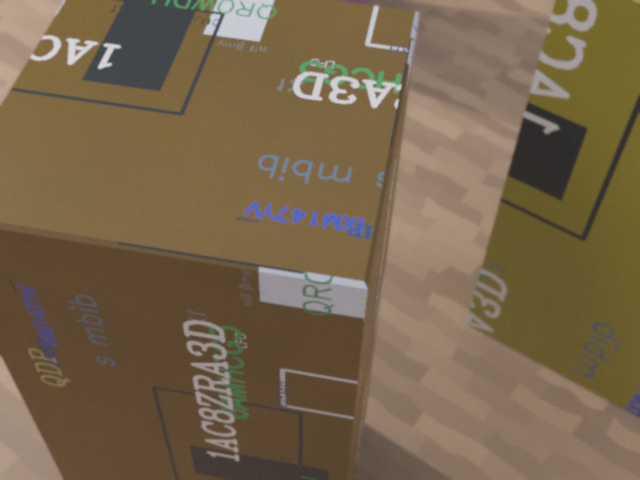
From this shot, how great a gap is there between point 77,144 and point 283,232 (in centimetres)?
4.2

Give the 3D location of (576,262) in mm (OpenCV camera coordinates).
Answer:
(88, 8, 298)

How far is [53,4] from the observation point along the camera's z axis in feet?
1.603

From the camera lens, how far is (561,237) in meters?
0.295

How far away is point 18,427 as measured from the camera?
1.073ft

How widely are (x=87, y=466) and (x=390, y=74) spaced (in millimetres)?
125

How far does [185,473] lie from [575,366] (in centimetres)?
18.2

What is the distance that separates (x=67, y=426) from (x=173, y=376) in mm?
44

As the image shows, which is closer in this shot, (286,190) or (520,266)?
(286,190)

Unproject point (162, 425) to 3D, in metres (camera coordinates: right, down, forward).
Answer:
(-0.035, 0.041, 0.193)

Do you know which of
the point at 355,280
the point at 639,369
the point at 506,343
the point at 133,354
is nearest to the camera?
the point at 355,280

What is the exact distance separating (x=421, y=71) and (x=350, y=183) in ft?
1.052

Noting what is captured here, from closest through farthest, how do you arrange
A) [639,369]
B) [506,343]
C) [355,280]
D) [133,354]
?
[355,280], [133,354], [639,369], [506,343]

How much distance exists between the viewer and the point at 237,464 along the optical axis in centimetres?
20.2

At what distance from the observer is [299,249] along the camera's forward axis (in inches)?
5.63

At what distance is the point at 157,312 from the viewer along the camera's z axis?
15.6 centimetres

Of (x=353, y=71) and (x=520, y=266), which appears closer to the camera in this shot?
(x=353, y=71)

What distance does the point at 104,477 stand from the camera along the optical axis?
223mm

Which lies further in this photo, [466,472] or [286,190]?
[466,472]

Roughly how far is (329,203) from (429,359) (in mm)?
212

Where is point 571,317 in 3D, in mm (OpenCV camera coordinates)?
(92, 28, 319)

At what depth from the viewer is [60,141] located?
0.157 meters

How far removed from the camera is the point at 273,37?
0.177 meters
